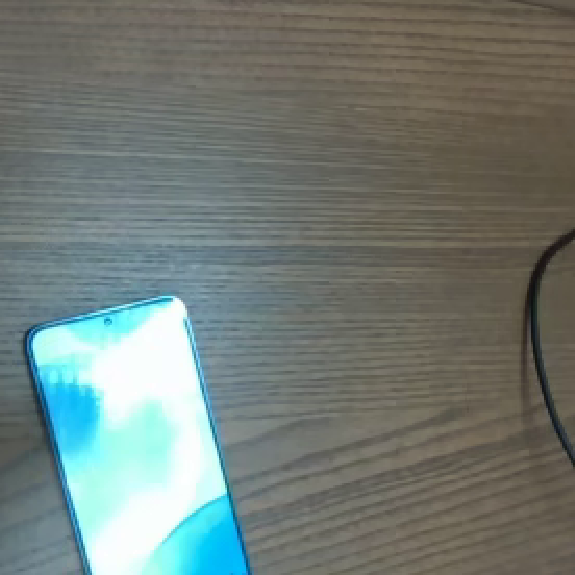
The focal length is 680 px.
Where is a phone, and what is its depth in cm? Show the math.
Position in the image: (121, 388)
Endpoints: (65, 494), (219, 455)
Apparent size = √((219 − 65)² + (494 − 455)²) = 159 px
Real size ≈ 7.3 cm
Depth = focal length × real size ÷ apparent size = 680 × 7.3 ÷ 159 = 31.2 cm
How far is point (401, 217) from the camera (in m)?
0.388
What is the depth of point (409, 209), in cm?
39.0
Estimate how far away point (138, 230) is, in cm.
33.0
